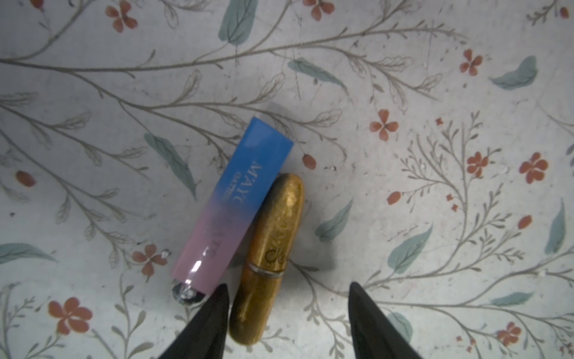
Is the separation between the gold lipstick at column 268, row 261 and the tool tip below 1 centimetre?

Nope

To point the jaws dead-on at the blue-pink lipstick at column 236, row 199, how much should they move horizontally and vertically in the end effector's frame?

2.0 centimetres to the left; 4.5 centimetres up

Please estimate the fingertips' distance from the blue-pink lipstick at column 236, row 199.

5.0 centimetres

